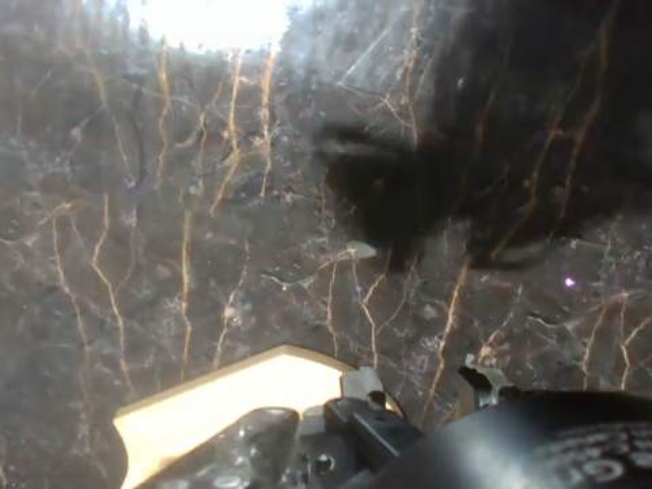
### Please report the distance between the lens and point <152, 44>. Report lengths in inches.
10.7 inches

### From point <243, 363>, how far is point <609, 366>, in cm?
20.9 centimeters

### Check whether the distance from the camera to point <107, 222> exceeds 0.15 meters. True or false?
True

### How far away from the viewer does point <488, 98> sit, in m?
0.281 meters

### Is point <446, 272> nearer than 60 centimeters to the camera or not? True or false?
True

